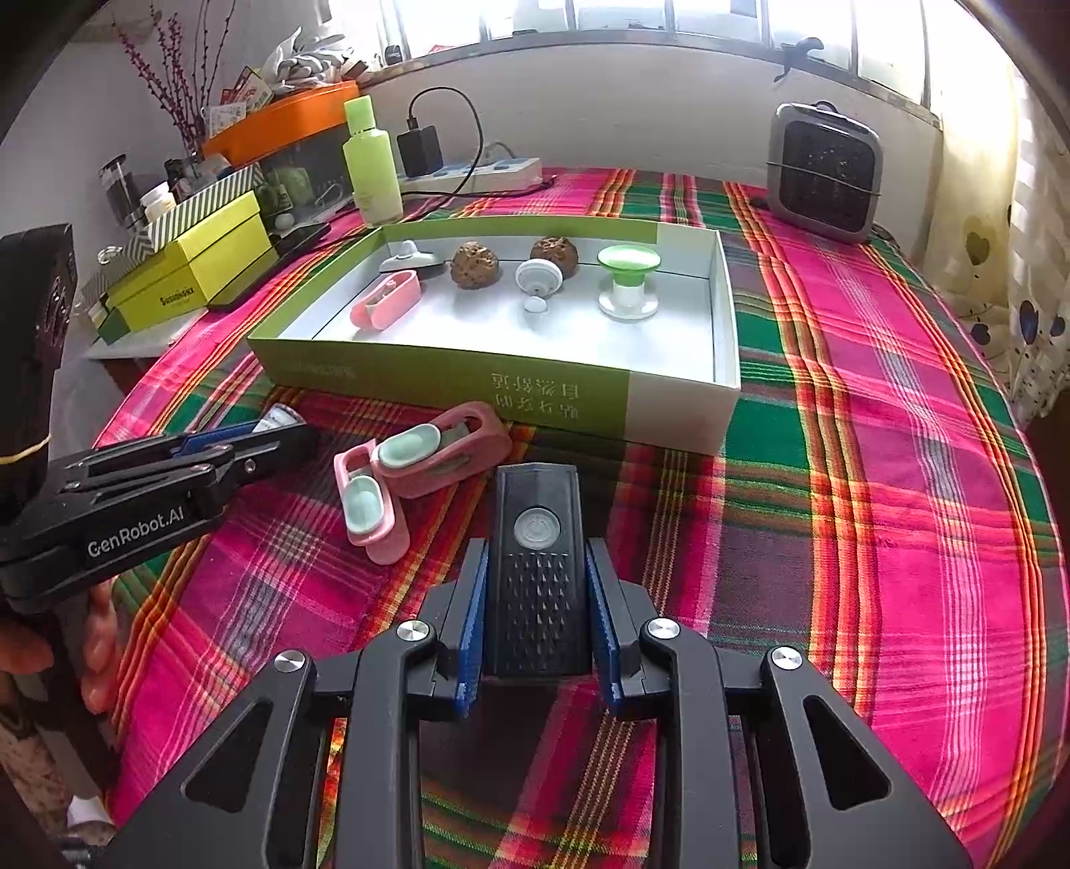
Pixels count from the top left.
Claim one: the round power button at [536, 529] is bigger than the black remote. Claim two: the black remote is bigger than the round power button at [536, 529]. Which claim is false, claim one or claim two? Claim one.
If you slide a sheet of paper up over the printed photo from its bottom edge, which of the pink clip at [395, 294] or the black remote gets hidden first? The black remote.
